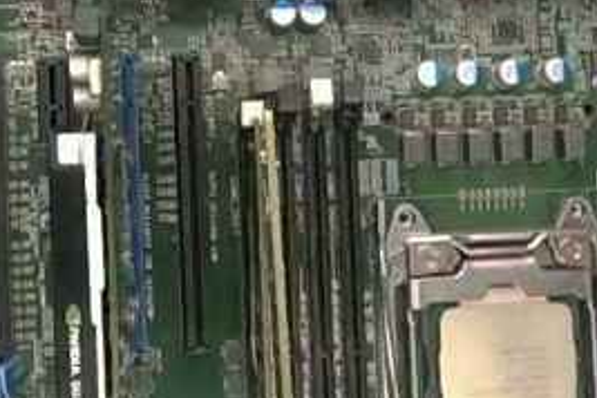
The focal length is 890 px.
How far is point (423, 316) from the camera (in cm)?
27.5
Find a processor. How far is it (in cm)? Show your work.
Location: (504, 358)
Opposite edges: (439, 370), (577, 365)
Apparent size = √((577 - 439)² + (370 - 365)²) = 138 px
Real size ≈ 4.4 cm
Depth = focal length · real size / apparent size = 890 · 4.4 / 138 = 28.4 cm
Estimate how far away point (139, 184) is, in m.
0.272
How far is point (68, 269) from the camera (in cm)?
20.4
